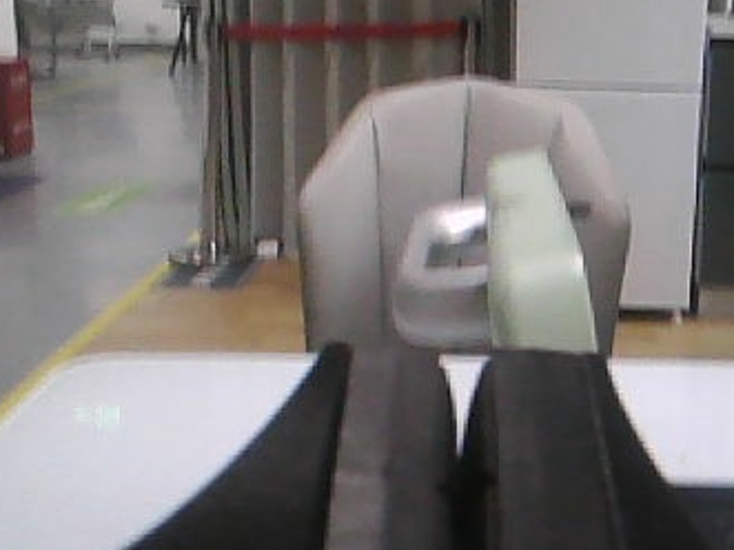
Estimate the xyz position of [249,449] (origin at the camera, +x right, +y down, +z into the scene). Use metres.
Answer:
(-0.010, 0.015, 0.098)

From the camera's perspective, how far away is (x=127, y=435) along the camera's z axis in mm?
824

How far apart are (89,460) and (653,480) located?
0.733 m

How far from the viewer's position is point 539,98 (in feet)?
5.399

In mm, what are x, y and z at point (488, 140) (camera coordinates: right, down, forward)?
(185, -204, 1635)

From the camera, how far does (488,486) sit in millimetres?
93

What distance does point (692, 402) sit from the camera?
858 mm

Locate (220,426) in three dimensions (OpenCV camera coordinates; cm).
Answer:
(-10.7, 11.1, 83.3)

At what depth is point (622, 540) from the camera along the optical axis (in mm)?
85

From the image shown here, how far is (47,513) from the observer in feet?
2.359

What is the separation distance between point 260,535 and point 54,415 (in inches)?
32.04

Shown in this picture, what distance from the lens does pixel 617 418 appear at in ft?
0.337

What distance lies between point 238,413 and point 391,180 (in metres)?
0.820

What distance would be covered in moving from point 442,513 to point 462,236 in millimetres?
392

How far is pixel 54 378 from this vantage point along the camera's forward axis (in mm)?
936

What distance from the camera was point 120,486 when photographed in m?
0.749
